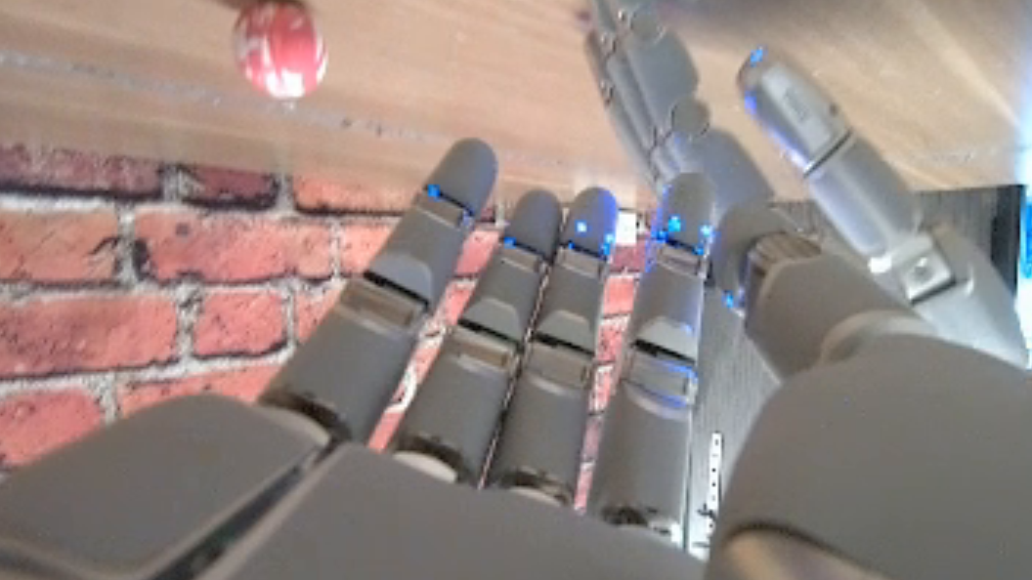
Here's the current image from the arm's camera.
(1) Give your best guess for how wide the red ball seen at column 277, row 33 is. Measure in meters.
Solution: 0.029 meters.
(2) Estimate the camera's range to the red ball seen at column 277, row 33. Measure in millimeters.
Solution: 241 millimeters.
